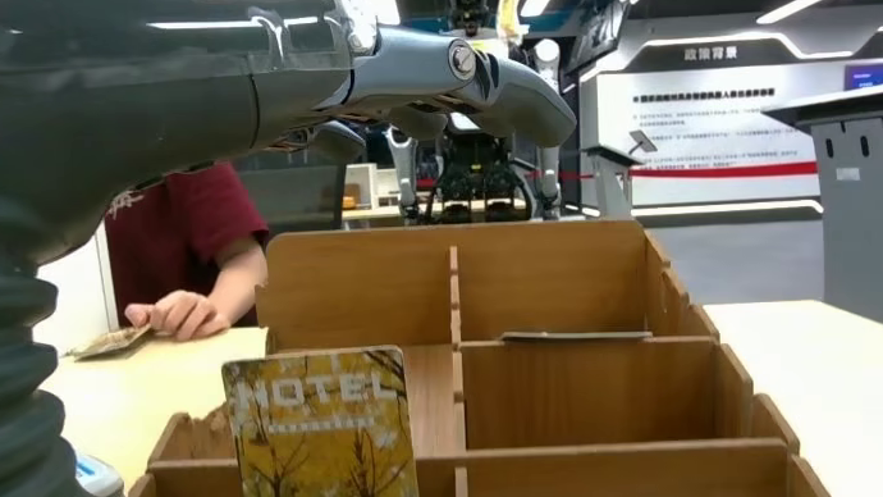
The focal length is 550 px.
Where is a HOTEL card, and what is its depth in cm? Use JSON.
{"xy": [320, 450], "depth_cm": 16.5}
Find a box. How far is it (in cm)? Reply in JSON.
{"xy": [596, 278], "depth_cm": 27.4}
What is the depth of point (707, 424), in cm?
20.7
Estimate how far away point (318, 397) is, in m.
0.161
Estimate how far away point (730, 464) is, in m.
0.162
